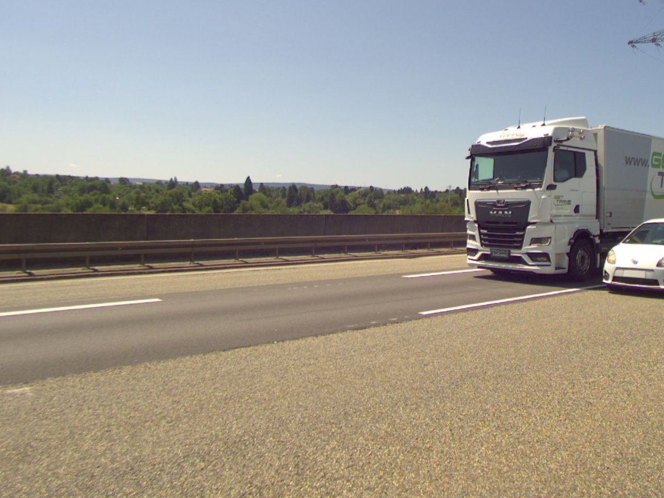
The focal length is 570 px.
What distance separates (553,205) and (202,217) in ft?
32.6

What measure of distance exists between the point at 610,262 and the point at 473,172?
157 inches

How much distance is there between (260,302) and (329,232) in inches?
394

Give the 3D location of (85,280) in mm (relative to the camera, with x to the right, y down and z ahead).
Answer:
(-5440, 655, 13094)

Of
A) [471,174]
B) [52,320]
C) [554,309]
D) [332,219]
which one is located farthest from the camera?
[332,219]

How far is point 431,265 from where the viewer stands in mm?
16550

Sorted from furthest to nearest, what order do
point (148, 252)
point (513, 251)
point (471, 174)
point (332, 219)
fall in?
1. point (332, 219)
2. point (148, 252)
3. point (471, 174)
4. point (513, 251)

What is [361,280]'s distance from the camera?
43.0ft

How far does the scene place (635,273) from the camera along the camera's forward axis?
410 inches

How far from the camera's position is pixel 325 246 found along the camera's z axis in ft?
64.2

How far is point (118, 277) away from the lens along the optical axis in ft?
44.7

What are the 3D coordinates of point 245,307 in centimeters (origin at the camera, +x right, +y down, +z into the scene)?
(-135, 89, 922)

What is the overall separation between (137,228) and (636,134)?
13.5 meters

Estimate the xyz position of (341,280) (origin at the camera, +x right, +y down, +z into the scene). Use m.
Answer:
(0.24, 0.68, 13.07)

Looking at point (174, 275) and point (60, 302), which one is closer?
point (60, 302)

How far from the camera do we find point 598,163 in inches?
508

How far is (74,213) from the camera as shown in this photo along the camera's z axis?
49.0 ft

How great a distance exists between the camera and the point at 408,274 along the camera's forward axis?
45.9 ft

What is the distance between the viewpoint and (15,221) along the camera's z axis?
14.2 m

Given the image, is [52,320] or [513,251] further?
[513,251]

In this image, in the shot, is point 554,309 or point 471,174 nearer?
point 554,309

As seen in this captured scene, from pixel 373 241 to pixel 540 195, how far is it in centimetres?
791

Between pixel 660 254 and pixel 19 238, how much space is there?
1427 cm
